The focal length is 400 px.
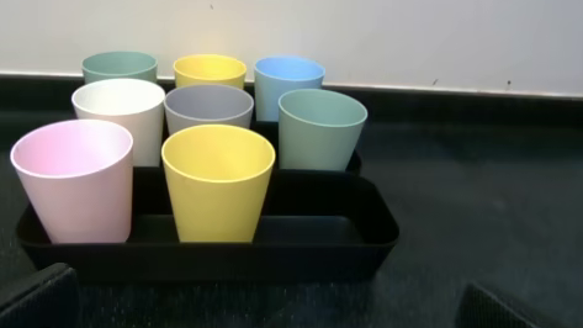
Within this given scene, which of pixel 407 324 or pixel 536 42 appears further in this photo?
pixel 536 42

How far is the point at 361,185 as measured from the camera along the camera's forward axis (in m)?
0.34

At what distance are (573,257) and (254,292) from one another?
274 mm

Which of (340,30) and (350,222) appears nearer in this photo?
(350,222)

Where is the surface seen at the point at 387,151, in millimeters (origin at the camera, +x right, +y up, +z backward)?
(111, 15, -483)

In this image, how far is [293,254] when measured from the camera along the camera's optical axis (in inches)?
10.53

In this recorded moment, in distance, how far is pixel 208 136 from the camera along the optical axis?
0.28 meters

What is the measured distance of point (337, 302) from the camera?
0.913 ft

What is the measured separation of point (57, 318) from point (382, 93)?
0.48 m

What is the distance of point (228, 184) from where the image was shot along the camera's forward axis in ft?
0.76

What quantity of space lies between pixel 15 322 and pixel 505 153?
0.55m

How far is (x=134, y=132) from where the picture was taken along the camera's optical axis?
1.015 feet

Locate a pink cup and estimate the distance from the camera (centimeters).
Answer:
[74,180], 21.6 centimeters

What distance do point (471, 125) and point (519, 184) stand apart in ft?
0.41

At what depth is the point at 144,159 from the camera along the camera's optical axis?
33.3cm

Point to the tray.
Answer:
(356, 242)

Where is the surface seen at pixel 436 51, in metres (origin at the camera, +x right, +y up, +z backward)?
(0.174, 0.136, -0.507)

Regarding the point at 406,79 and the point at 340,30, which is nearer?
the point at 340,30

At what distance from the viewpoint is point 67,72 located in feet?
1.48

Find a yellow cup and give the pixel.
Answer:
(220, 180)
